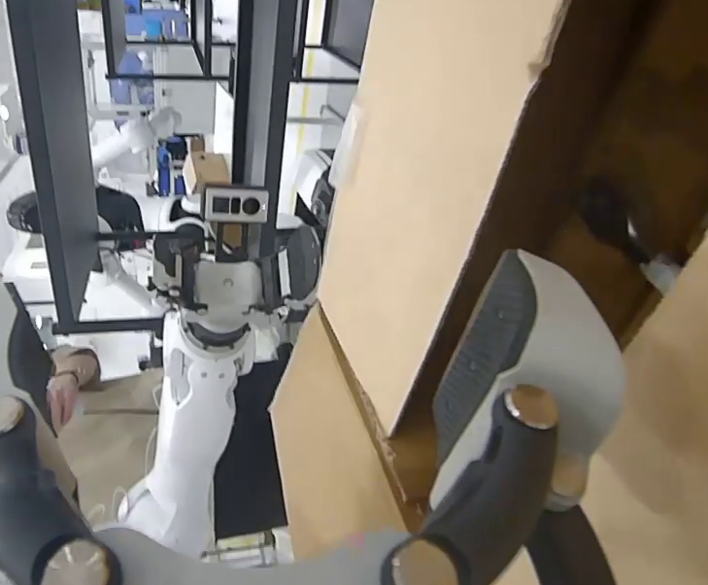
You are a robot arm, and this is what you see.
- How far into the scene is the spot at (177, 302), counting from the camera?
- 35.1cm
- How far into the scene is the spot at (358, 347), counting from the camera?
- 26.6cm
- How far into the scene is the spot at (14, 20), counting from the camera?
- 47.3cm
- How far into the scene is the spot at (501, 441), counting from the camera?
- 7.4cm
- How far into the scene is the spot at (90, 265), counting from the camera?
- 82.3cm
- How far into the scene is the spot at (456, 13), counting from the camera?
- 16.2cm
